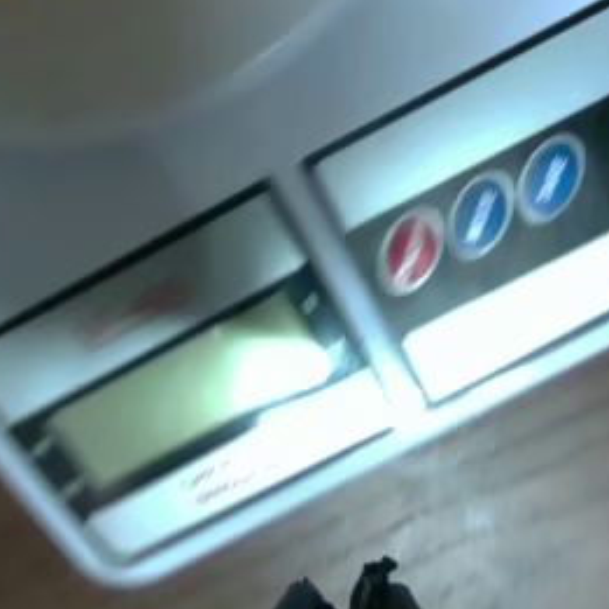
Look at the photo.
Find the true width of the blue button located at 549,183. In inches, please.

approx. 0.4 in

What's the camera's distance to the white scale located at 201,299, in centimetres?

approx. 13.8 cm

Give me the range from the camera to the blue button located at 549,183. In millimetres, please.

approx. 139 mm

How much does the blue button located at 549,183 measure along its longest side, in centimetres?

approx. 1.7 cm

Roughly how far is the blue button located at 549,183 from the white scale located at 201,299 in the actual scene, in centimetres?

approx. 6.7 cm

